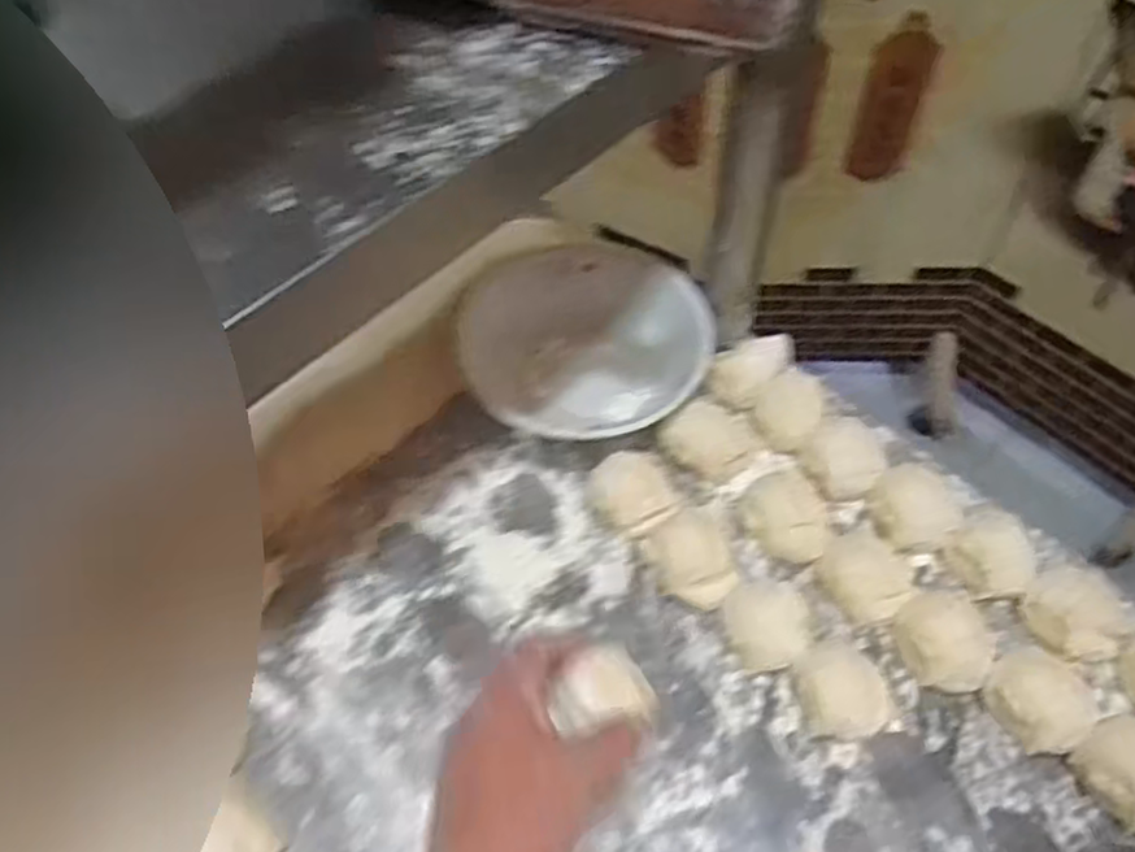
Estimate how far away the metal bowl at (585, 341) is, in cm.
66.5
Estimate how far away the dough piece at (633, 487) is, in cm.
61.1
